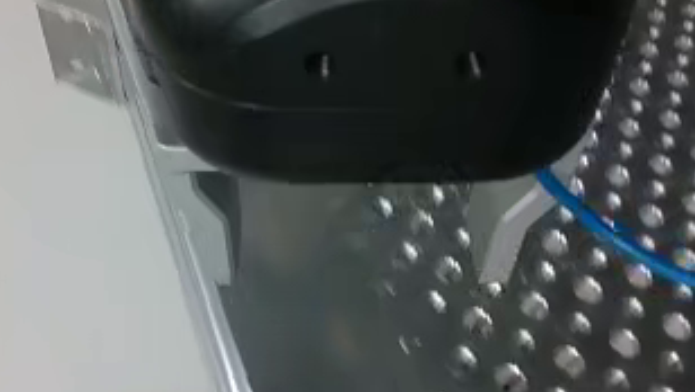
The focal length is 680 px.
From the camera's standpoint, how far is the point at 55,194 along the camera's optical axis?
0.939 ft

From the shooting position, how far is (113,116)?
0.329 m

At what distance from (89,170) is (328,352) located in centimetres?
16.1

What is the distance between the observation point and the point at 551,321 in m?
0.214

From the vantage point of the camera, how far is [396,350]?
20.0 cm

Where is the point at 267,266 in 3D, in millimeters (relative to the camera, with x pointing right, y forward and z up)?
(-25, 213, -22)

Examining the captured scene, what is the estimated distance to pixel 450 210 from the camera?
0.239 meters

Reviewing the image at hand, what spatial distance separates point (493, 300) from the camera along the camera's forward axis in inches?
8.53

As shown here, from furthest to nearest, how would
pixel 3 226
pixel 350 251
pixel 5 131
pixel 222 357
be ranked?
pixel 5 131
pixel 3 226
pixel 350 251
pixel 222 357

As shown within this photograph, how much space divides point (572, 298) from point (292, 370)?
9.3 cm

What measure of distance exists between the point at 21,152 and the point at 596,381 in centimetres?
25.0

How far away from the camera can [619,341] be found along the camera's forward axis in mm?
213

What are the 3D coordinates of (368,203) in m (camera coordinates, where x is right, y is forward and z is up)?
(0.007, 0.236, -0.003)

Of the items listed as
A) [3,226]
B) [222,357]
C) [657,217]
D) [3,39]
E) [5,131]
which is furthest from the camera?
[3,39]

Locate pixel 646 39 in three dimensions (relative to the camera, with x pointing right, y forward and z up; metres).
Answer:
(0.133, 0.320, 0.069)

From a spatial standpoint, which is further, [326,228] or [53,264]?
[53,264]

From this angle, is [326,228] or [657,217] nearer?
[326,228]

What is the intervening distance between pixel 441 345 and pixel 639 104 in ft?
0.491

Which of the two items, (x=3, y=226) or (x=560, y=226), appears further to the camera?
(x=3, y=226)

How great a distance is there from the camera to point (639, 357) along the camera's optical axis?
21.0cm

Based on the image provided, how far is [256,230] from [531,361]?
0.307ft

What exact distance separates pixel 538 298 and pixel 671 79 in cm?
14.4

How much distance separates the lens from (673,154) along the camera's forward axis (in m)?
0.272
